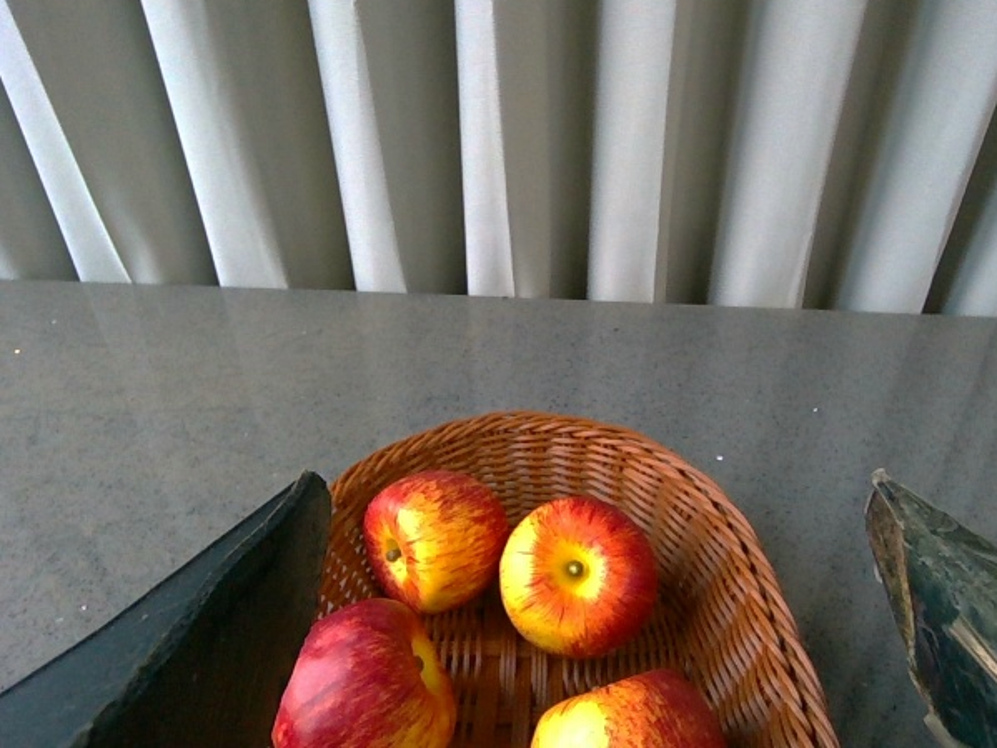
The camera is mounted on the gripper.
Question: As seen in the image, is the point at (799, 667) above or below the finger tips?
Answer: below

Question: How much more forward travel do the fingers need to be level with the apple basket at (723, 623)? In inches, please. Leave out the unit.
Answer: 5

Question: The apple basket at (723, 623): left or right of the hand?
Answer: right

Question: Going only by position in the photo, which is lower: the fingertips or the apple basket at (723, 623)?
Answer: the apple basket at (723, 623)

